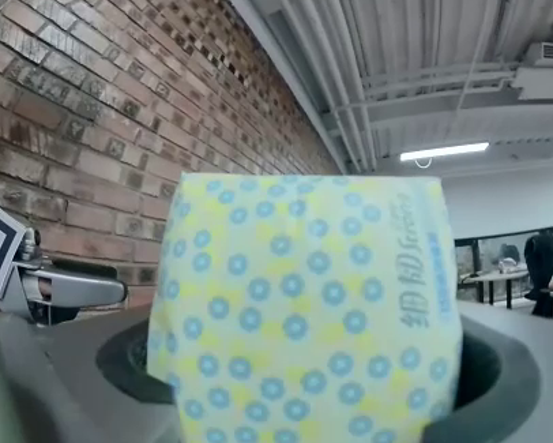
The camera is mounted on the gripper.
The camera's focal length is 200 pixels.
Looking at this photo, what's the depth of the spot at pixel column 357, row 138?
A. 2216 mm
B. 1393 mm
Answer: A
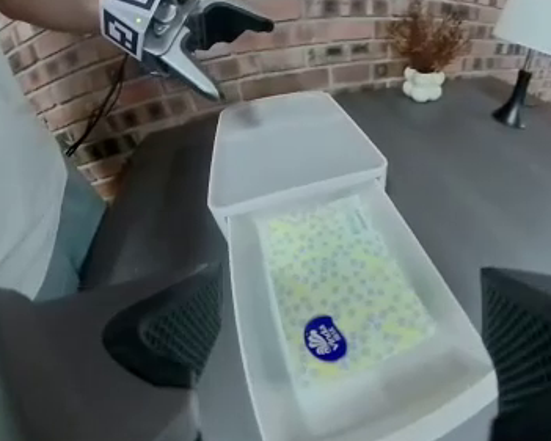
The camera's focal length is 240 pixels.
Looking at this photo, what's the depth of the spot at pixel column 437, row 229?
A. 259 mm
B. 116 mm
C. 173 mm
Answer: A
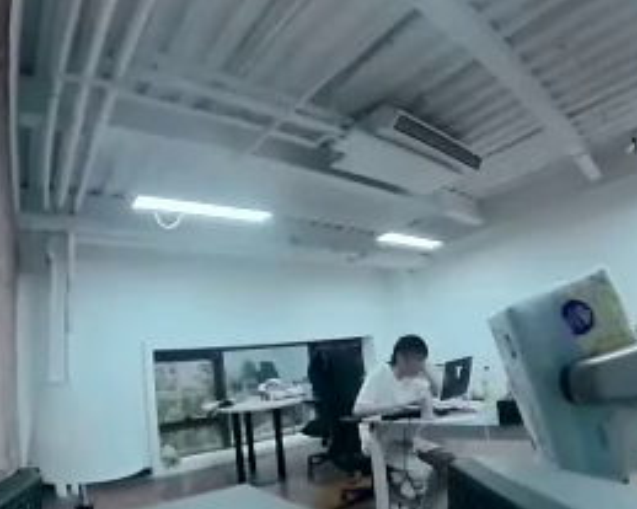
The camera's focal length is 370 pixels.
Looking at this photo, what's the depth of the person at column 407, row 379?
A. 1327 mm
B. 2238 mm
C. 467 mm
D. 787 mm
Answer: B
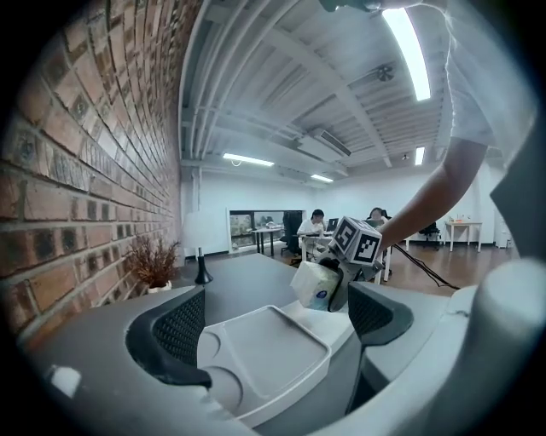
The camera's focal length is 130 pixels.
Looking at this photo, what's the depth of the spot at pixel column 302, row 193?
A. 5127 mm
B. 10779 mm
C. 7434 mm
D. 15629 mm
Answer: A
